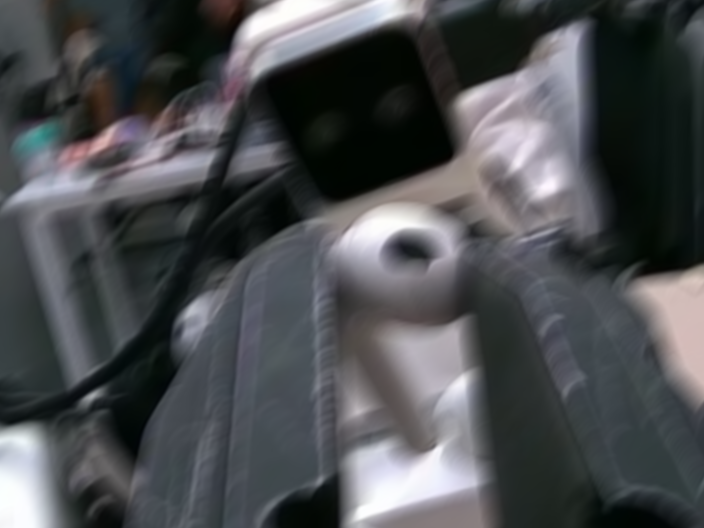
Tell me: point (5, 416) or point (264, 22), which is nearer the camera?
point (264, 22)
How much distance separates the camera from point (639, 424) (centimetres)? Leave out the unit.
6.6
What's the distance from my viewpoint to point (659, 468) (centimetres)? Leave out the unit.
6.3
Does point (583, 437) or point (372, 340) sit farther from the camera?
point (372, 340)
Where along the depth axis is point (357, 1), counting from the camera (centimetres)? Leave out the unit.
18.7
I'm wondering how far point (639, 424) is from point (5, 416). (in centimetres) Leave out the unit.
29.5
